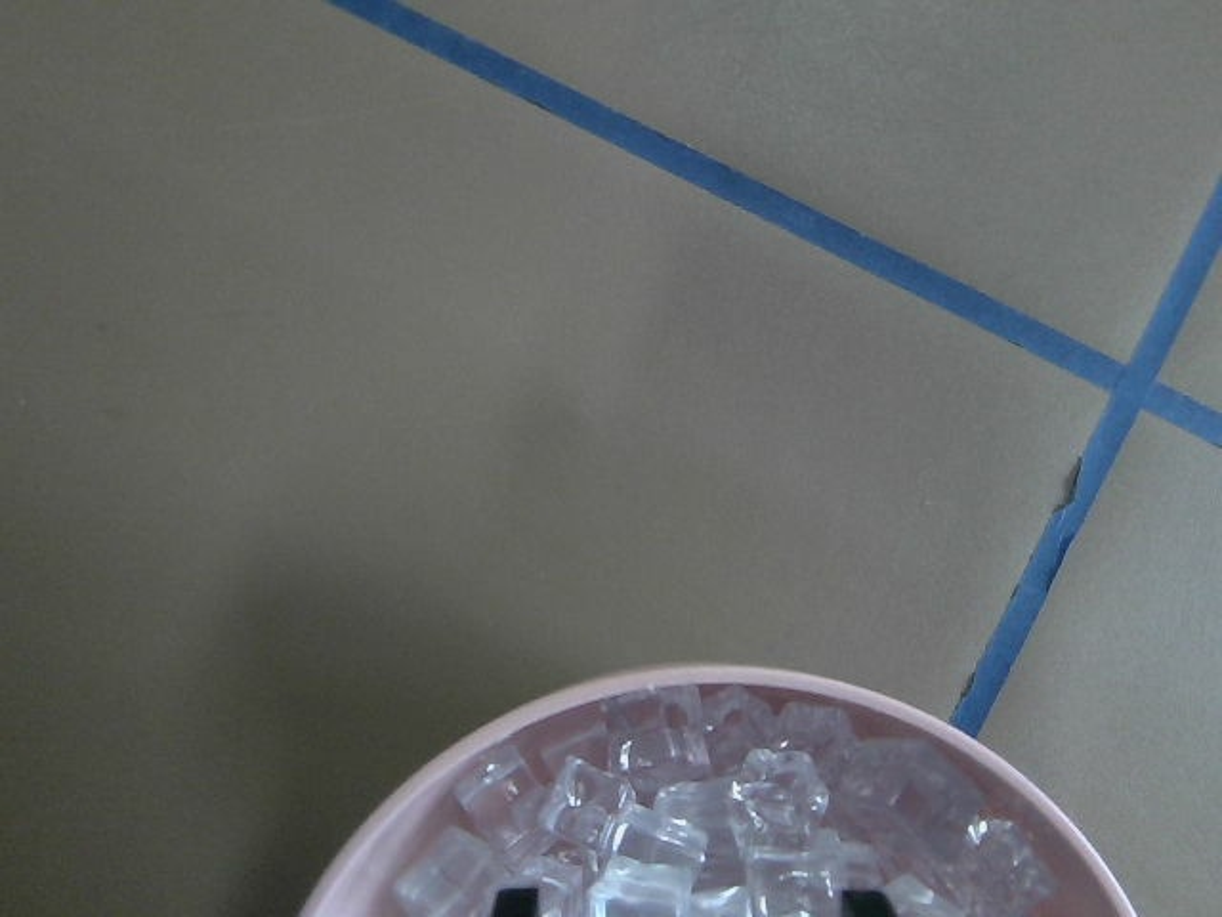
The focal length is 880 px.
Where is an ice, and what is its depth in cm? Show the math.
Pixel: (587, 793)
Edge pixels: (568, 839), (603, 773)
Size in pixels = sqrt((603 - 568)**2 + (839 - 773)**2) = 75 px
True size ~ 1.8 cm
Depth = focal length * true size / size in pixels = 880 * 1.8 / 75 = 21.1 cm
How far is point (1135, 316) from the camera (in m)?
0.288
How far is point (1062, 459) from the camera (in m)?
0.288
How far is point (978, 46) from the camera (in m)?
0.289
